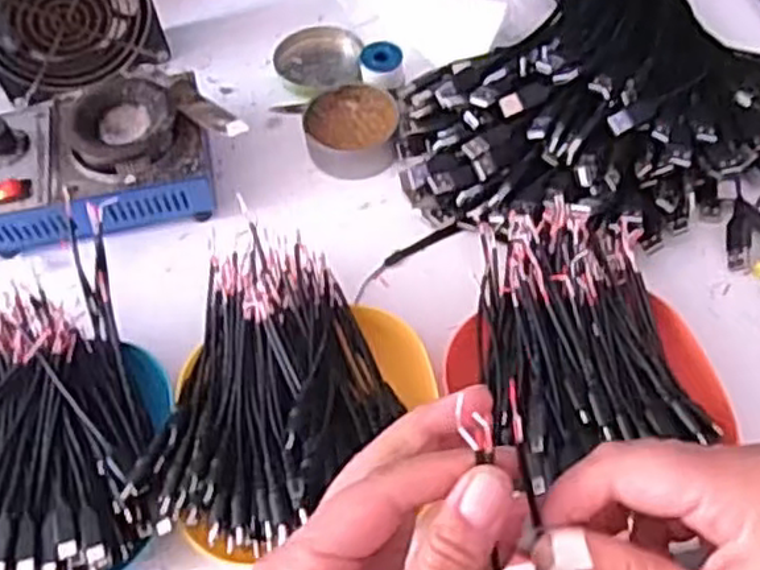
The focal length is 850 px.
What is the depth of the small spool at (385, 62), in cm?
60.4
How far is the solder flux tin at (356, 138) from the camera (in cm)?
57.8
